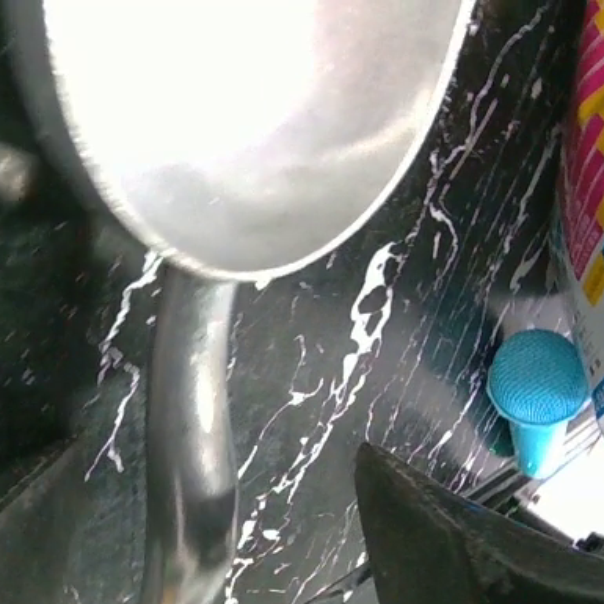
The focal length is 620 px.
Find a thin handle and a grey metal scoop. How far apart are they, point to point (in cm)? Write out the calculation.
Thin handle: at (192, 451), depth ≈ 11.6 cm
Grey metal scoop: at (243, 132), depth ≈ 10.4 cm
Difference across the image ≈ 5.6 cm
Depth difference = 11.6 − 10.4 = 1.2 cm
Distance = √(difference across the image² + depth difference²) = √(5.6² + 1.2²) = 5.7 cm
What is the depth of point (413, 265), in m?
0.22
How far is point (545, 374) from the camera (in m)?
0.30
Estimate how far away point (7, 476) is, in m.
0.11
